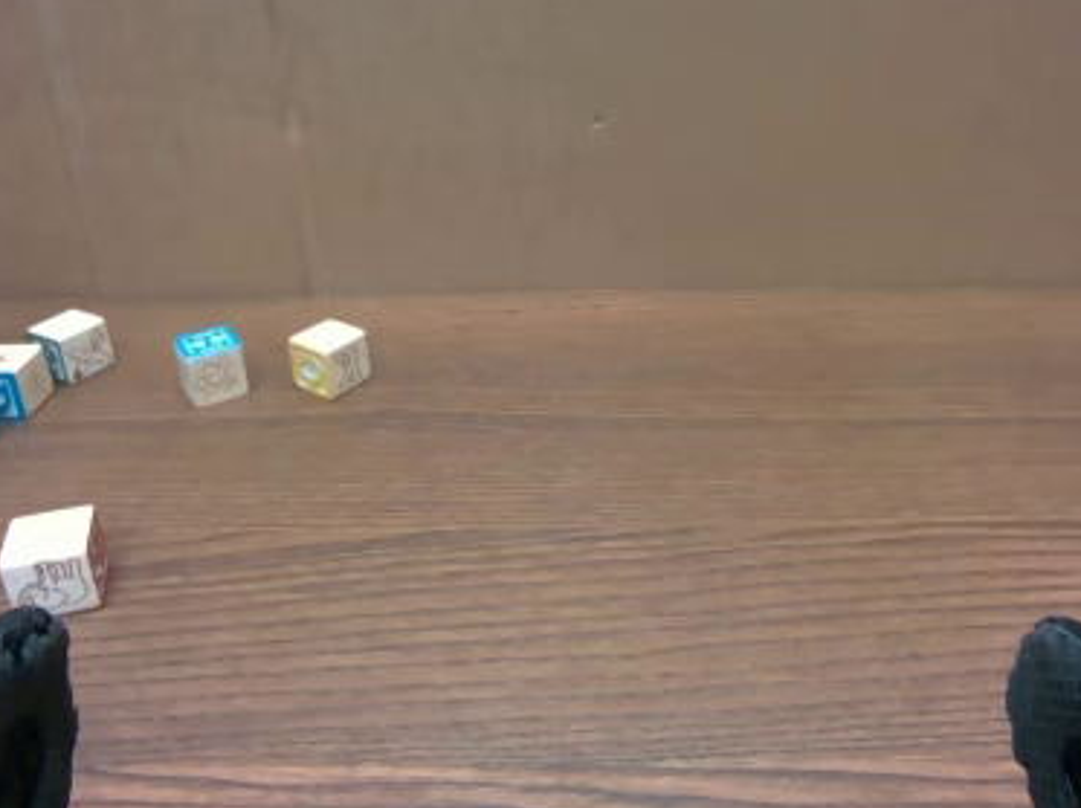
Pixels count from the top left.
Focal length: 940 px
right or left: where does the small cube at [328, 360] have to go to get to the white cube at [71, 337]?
Left.

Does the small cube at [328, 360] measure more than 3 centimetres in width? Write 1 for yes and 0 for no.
1

